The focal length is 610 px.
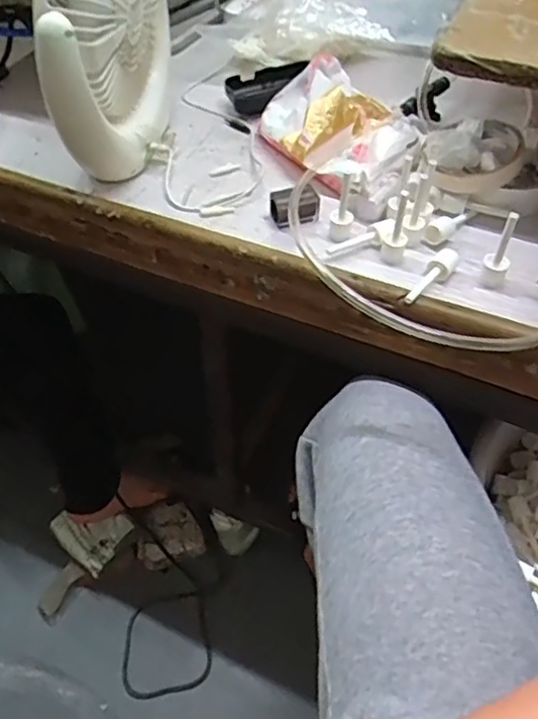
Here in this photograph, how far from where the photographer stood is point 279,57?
742mm

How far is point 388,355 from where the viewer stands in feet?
1.69

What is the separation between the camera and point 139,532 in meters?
1.05

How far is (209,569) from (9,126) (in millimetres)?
750

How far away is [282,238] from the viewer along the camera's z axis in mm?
525

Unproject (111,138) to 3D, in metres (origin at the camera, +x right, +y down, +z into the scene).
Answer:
(-0.136, -0.190, 0.511)

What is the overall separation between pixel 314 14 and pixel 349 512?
1.727 ft

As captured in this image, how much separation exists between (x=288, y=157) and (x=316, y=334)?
0.19m

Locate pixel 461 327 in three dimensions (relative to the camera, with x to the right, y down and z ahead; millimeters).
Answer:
(145, -25, 467)

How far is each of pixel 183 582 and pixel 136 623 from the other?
9.7 cm

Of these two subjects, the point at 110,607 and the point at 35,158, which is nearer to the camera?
the point at 35,158

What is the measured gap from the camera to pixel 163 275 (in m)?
0.56

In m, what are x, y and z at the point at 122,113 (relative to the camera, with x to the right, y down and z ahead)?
(-0.133, -0.223, 0.538)

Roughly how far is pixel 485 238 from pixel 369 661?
0.34m

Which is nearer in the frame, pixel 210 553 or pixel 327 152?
pixel 327 152

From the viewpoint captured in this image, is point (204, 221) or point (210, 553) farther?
point (210, 553)

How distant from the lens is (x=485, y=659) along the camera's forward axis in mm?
390

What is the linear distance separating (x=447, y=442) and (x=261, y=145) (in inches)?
13.31

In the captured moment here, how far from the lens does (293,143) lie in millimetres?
563

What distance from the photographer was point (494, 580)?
428 millimetres

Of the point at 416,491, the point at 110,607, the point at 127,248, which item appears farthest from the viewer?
the point at 110,607

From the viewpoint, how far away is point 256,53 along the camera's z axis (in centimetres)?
69.9

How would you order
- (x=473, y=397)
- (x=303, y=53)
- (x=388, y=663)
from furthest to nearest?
1. (x=303, y=53)
2. (x=473, y=397)
3. (x=388, y=663)
